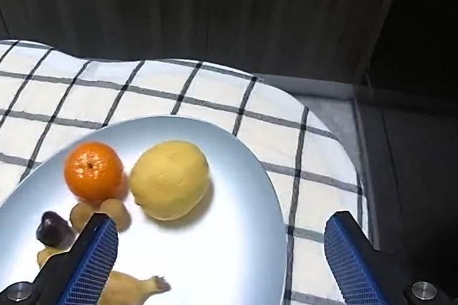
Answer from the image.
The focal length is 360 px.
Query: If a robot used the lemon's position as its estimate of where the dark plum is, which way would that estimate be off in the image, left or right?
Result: right
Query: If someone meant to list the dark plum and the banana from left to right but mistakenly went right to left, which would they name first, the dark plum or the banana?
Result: the banana
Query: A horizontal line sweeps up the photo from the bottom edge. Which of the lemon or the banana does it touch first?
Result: the banana
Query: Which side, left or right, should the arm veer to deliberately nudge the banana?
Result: left
